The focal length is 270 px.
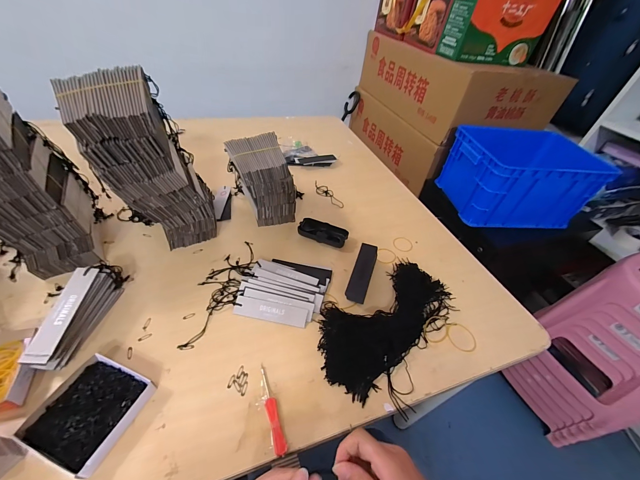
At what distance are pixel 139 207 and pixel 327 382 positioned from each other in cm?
40.3

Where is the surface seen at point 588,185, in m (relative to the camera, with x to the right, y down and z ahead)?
(0.835, -0.170, 0.842)

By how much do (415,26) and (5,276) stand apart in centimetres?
153.4

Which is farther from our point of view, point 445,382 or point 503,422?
point 503,422

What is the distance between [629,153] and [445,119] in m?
0.781

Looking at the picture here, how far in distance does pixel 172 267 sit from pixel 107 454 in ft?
0.952

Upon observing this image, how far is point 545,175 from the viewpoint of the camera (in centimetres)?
78.4

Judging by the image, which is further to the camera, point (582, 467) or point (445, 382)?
point (582, 467)

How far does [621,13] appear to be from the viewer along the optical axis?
1090mm

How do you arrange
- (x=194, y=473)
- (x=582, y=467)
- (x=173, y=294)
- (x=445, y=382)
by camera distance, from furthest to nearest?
(x=582, y=467) → (x=173, y=294) → (x=445, y=382) → (x=194, y=473)

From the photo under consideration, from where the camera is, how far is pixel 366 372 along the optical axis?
0.412m

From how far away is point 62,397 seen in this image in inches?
13.45

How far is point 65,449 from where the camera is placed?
1.018ft

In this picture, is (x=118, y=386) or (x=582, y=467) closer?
(x=118, y=386)

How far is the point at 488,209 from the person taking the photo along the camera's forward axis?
0.849 metres

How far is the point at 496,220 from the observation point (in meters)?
0.886

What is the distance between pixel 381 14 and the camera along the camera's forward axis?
1.337 metres

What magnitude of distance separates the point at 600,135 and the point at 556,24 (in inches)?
20.99

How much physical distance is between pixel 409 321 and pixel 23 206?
2.041ft

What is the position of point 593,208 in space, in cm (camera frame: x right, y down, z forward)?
(113.1, -13.1, 111.7)

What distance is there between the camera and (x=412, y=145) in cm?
116.1

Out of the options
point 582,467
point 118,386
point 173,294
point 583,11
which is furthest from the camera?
point 583,11

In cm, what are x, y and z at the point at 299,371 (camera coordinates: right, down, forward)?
(-3.1, 19.9, 40.9)
